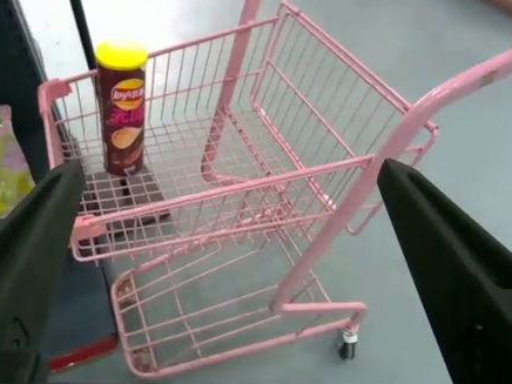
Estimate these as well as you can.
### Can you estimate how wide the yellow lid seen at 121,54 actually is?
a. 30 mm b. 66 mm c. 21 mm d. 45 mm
b

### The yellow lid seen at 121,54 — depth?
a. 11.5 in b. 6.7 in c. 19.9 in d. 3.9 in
c

